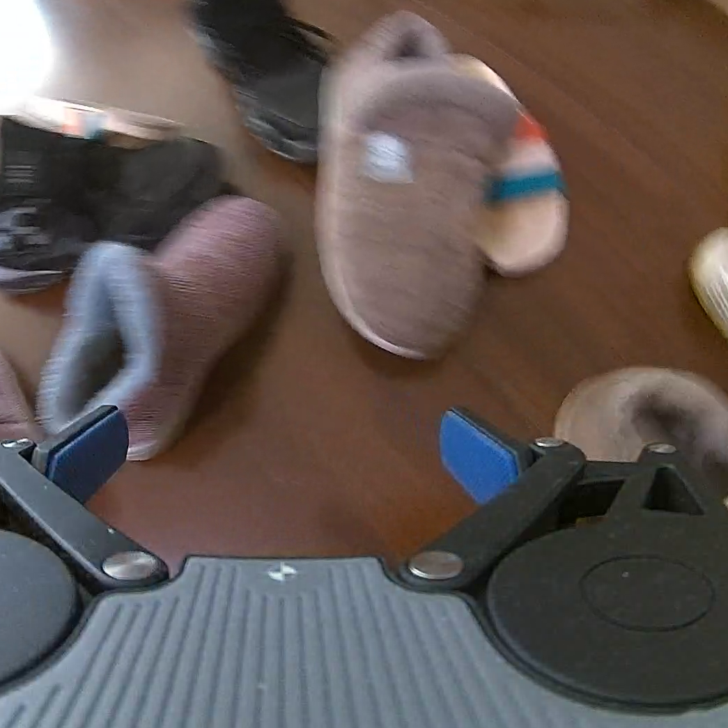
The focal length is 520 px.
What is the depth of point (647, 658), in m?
0.036
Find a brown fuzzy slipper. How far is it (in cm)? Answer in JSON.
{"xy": [414, 134], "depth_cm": 32.5}
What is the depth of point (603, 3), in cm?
50.6
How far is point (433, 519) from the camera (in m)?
0.331
